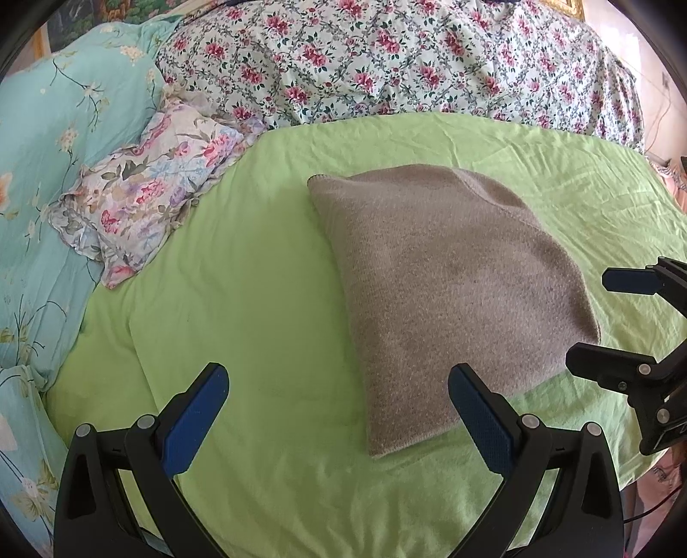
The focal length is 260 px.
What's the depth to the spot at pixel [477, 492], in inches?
5.3 in.

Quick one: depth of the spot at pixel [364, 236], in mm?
230 mm.

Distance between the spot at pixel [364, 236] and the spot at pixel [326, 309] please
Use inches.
3.2 in.

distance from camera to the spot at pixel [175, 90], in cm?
39.5 cm.

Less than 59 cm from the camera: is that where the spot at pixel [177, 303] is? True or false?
True.

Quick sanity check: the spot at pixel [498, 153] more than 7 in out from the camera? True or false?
True.

